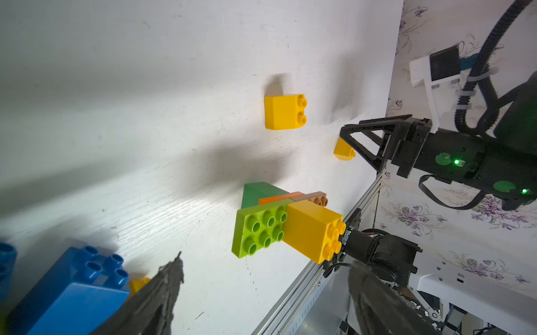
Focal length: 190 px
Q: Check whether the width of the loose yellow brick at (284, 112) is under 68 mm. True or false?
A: true
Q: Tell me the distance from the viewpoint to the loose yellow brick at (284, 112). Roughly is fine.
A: 192 mm
